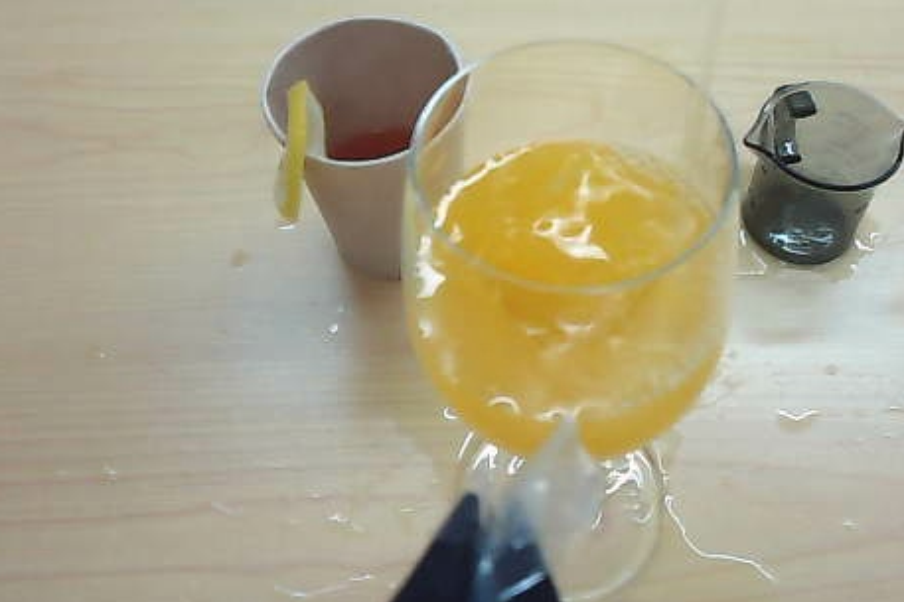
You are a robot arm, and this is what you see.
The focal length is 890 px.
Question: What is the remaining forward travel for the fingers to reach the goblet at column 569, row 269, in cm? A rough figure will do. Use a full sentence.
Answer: The along-axis distance from the fingertips to the goblet at column 569, row 269 works out to 10 centimeters.

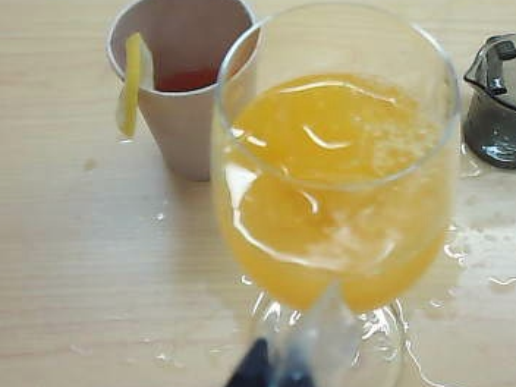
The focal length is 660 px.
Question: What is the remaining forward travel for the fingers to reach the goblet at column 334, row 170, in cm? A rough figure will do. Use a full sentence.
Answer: The along-axis distance from the fingertips to the goblet at column 334, row 170 works out to 10 centimeters.

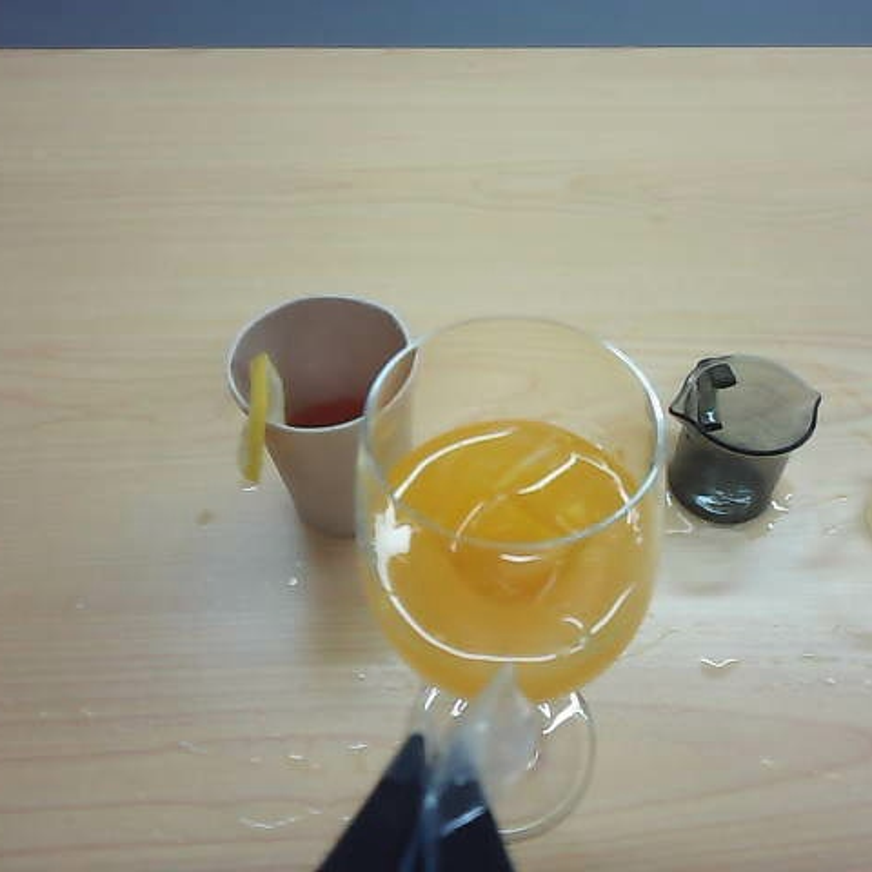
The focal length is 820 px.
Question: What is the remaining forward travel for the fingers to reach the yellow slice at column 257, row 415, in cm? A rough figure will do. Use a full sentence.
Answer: The along-axis distance from the fingertips to the yellow slice at column 257, row 415 works out to 20 centimeters.

